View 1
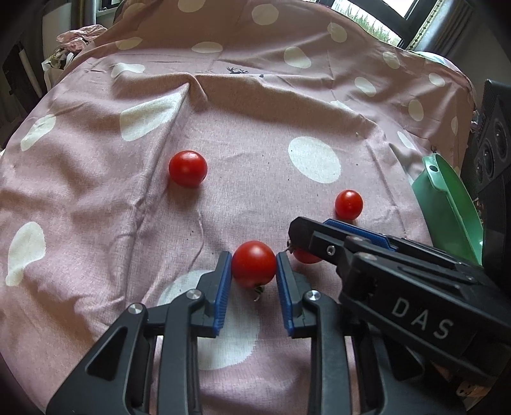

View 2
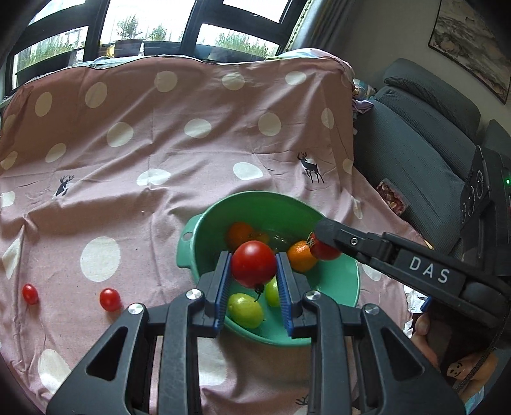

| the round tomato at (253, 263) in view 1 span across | 2.7 cm. |
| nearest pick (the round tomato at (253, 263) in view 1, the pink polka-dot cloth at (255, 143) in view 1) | The round tomato. |
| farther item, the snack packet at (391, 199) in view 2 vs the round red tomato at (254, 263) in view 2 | The snack packet. |
